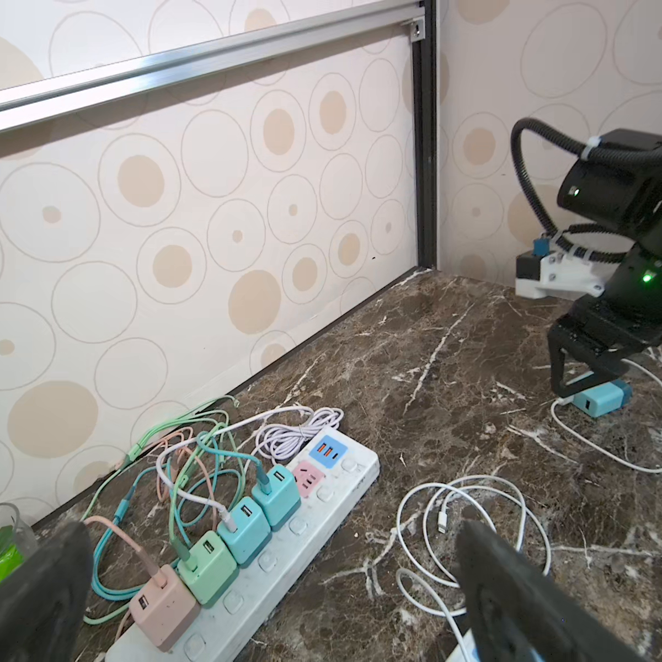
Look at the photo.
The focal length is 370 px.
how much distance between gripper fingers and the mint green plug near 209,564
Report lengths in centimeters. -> I estimate 25.9 centimeters.
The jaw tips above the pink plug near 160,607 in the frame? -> Yes.
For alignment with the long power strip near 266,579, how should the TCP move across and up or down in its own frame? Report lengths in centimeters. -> Go 0.8 centimeters left and 24.9 centimeters down.
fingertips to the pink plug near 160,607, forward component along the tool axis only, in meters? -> 0.106 meters along the approach axis.
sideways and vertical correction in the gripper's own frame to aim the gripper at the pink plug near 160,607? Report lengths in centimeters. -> It's 9.2 centimeters left and 22.7 centimeters down.
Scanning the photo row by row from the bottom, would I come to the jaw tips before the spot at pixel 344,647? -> No.
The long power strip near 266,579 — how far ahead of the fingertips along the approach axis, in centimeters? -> 14.0 centimeters forward.
